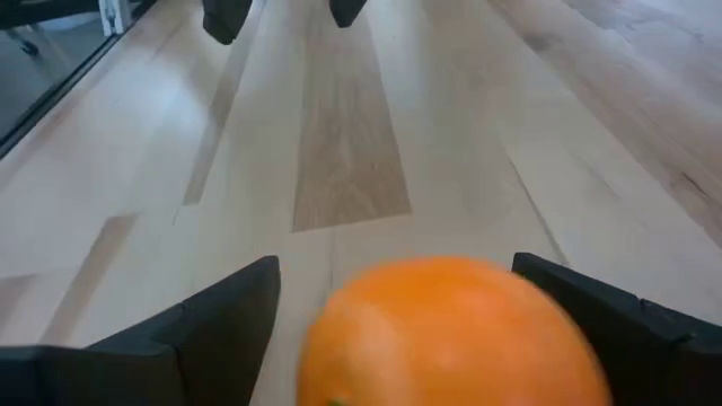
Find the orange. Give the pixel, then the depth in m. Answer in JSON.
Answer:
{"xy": [452, 332], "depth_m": 0.064}

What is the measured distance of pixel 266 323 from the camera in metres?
0.09

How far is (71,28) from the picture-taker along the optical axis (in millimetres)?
384

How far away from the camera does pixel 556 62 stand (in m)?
0.19

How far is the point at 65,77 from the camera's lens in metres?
0.29

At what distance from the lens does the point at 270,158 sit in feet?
0.56

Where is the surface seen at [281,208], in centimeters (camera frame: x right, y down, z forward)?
(-3.3, 0.1, 14.7)

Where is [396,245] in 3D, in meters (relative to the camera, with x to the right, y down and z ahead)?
(0.011, 0.013, 0.125)

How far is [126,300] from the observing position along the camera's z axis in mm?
127

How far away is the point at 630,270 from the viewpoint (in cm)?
10.6

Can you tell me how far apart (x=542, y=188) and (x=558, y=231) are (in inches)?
0.79

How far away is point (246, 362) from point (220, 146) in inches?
5.16

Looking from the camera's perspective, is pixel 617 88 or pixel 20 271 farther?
pixel 617 88

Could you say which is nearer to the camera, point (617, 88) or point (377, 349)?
point (377, 349)

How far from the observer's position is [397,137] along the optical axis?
16.7 centimetres

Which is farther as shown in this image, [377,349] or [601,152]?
[601,152]

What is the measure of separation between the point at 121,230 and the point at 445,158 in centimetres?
13.9

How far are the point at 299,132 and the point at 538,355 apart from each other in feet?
0.49
